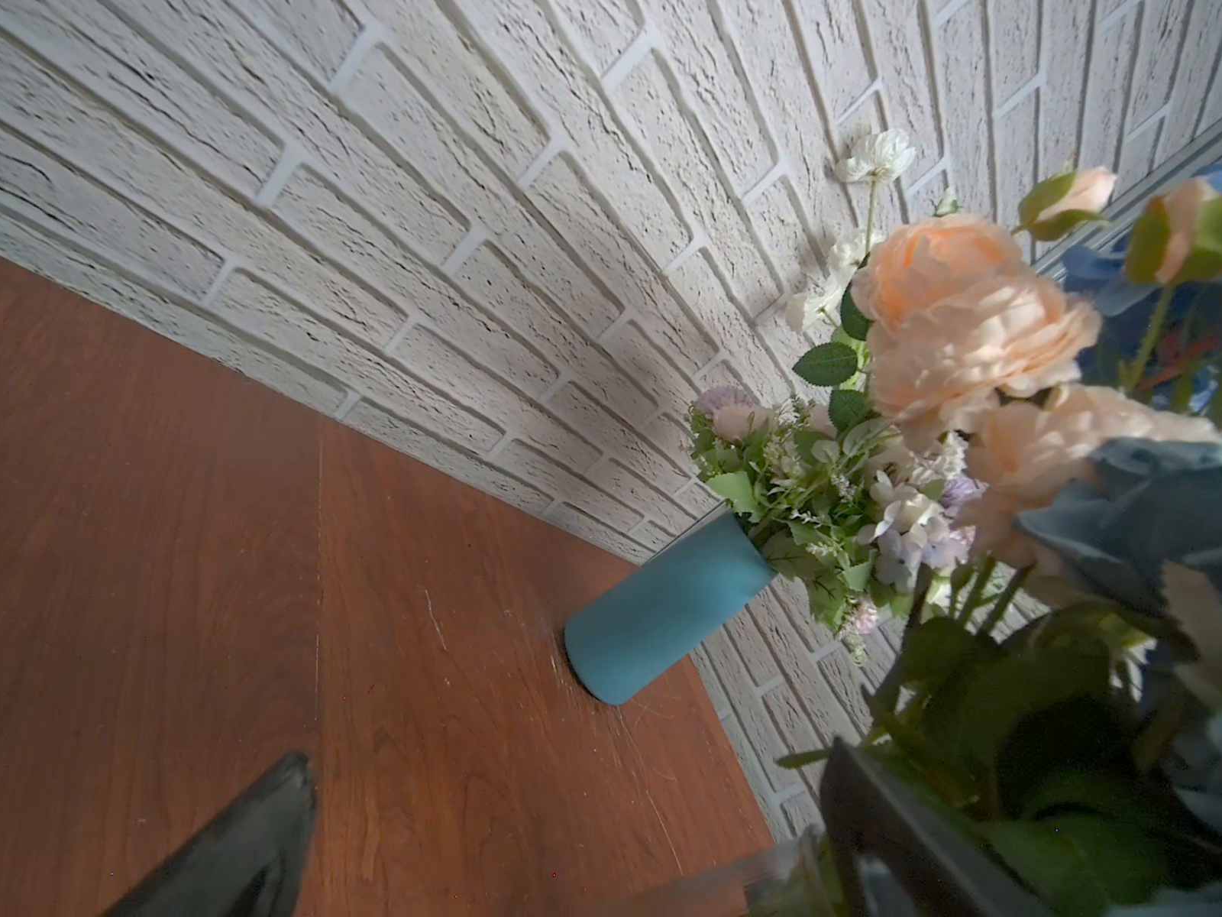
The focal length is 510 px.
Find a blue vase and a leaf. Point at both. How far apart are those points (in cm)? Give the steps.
Blue vase: at (647, 622), depth ≈ 49.4 cm
Leaf: at (825, 367), depth ≈ 36.0 cm
Gap across the image ≈ 22.8 cm
Depth gap = 49.4 - 36.0 = 13.4 cm
Total distance = √(gap across the image² + depth gap²) = √(22.8² + 13.4²) = 26.4 cm
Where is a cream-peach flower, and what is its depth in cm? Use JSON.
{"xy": [1003, 335], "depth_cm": 23.9}
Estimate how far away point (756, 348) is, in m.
0.65
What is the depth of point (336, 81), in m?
0.34
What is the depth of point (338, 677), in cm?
33.0
